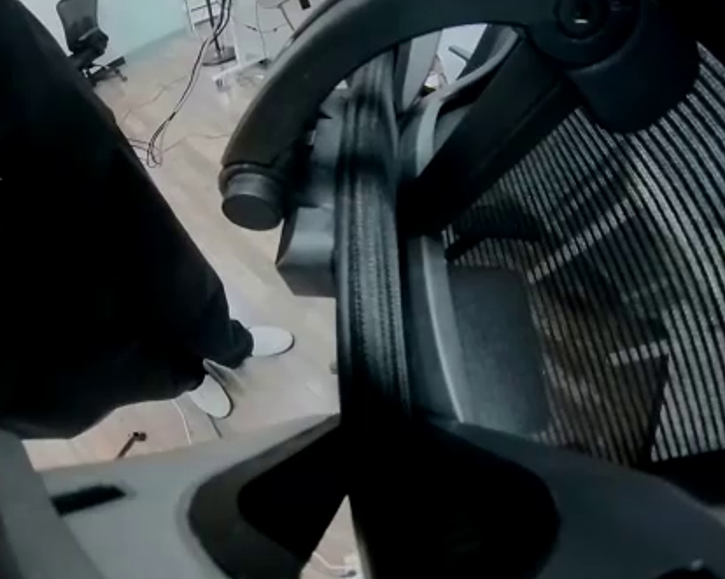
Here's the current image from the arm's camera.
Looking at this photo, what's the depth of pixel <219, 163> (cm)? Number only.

126.7

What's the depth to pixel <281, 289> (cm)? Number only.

107.1

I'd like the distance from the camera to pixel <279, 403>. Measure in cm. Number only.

92.5

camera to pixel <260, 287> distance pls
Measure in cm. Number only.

106.6

